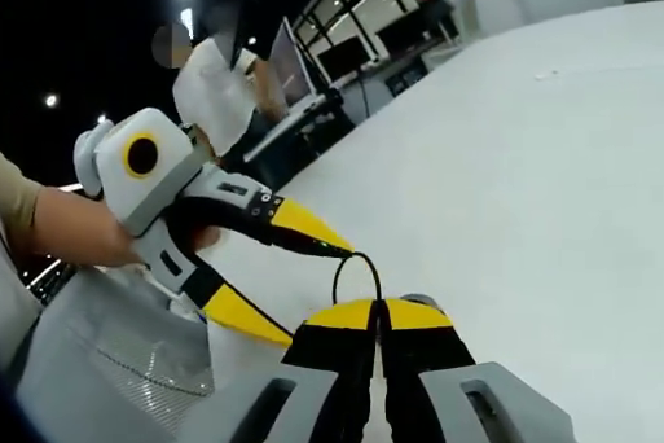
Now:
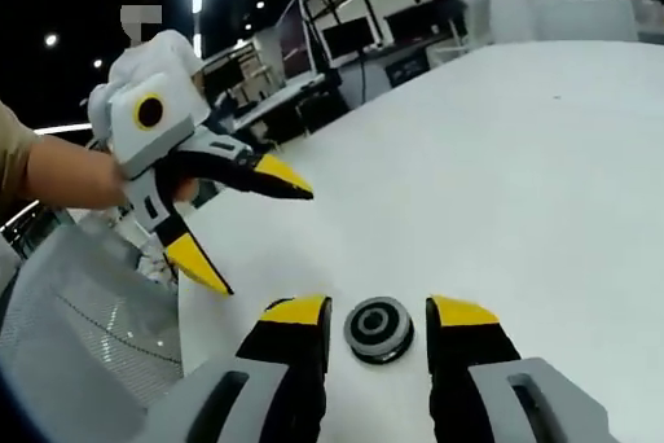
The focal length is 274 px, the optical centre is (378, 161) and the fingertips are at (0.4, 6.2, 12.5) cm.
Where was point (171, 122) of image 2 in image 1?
[170, 164]
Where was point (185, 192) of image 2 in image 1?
[204, 239]
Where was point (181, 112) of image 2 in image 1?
[180, 150]
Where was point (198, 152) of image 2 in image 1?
[206, 198]
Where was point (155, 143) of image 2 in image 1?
[156, 191]
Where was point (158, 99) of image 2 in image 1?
[150, 138]
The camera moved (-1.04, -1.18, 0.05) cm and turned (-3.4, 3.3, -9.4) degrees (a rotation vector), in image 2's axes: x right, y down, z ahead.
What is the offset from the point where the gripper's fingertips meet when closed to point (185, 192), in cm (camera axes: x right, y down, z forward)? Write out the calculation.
Match in image 1: (204, 239)
Lens distortion: too large to triangulate
Depth by eye ~ 22.0 cm
Right of the camera ~ -19.0 cm
Down from the camera ~ 3.0 cm
From the fingertips = (right, down, depth) - fingertips = (-19.0, 3.0, 22.0) - (0.4, 6.2, 12.5) = (-19.4, -3.2, 9.5) cm
Is that point where the fingertips would close? no
